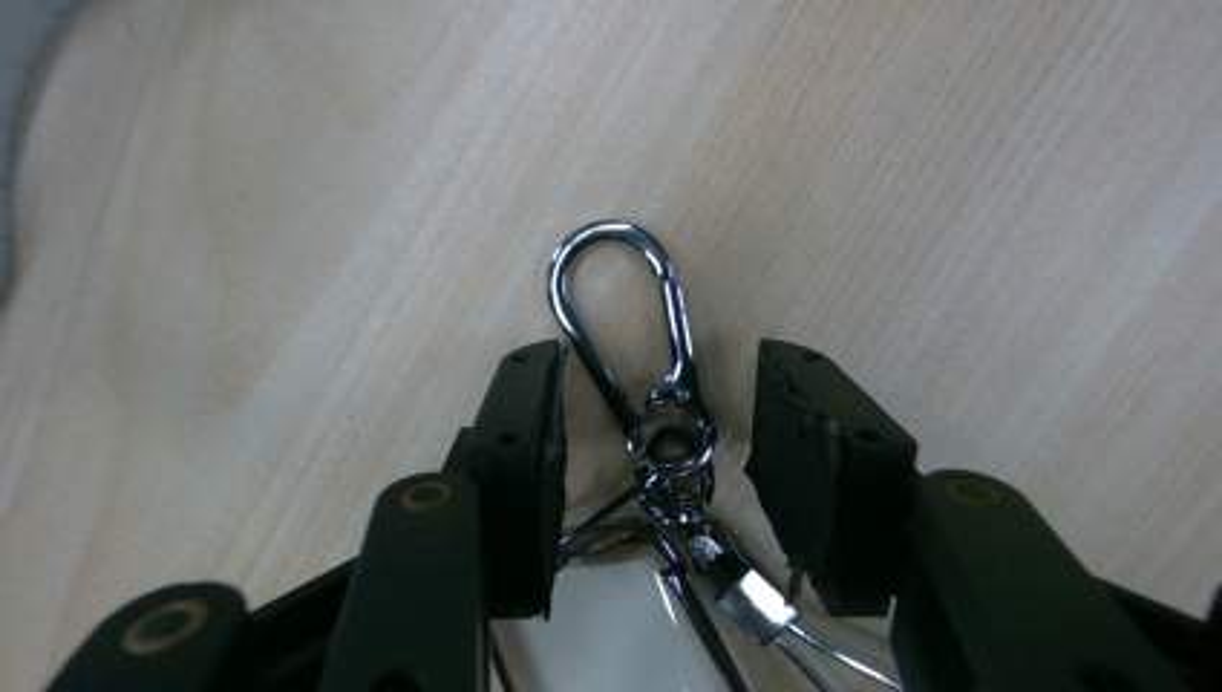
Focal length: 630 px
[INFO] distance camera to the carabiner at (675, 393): 10 centimeters.
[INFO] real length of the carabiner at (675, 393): 5 centimeters.
